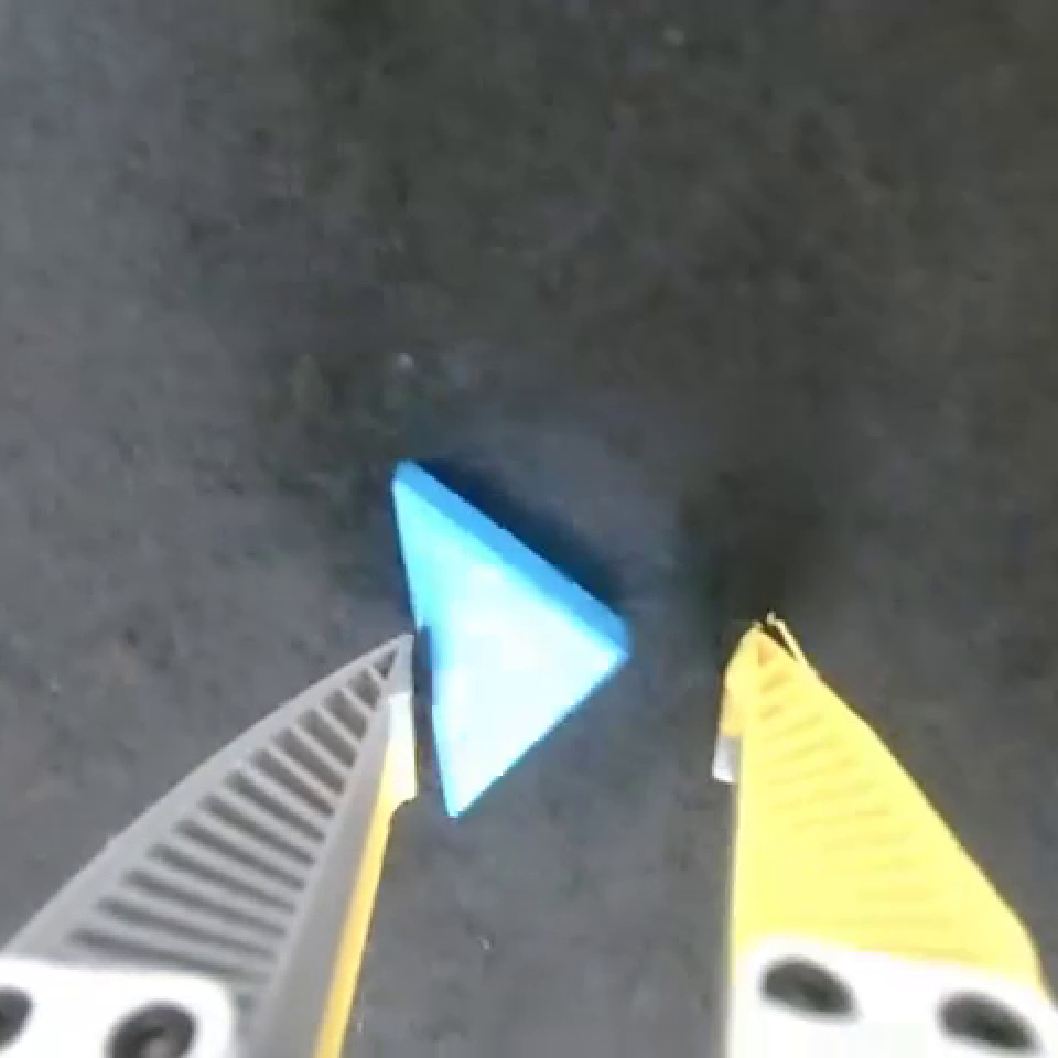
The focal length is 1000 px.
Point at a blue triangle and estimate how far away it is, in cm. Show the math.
Pixel: (503, 635)
Opposite edges: (428, 638), (608, 607)
Size in the image = sqrt((608 - 428)^2 + (638 - 607)^2) = 183 px
Physical size: about 2.2 cm
Depth = focal length * physical size / size in the image = 1000 * 2.2 / 183 = 12.0 cm
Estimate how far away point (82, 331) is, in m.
0.11
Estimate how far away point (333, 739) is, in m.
0.11
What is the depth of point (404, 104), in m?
0.10
